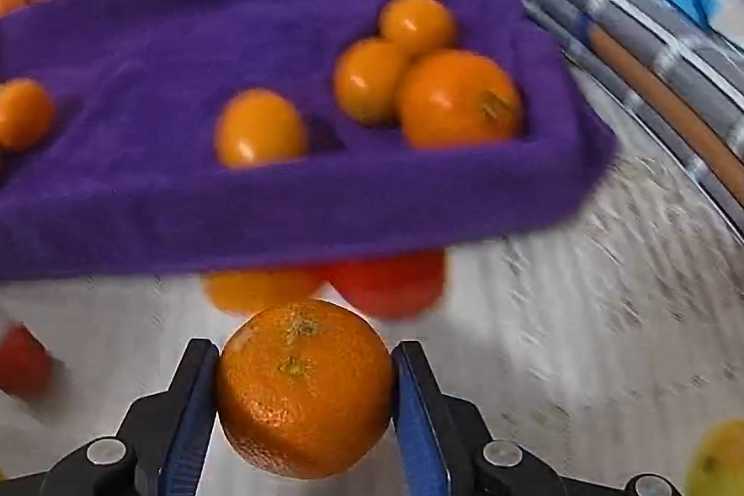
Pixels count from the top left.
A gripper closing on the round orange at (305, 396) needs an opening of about 4 cm.
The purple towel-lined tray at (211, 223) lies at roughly 16 cm from the camera.
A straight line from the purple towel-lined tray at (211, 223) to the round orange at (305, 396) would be 8 cm long.
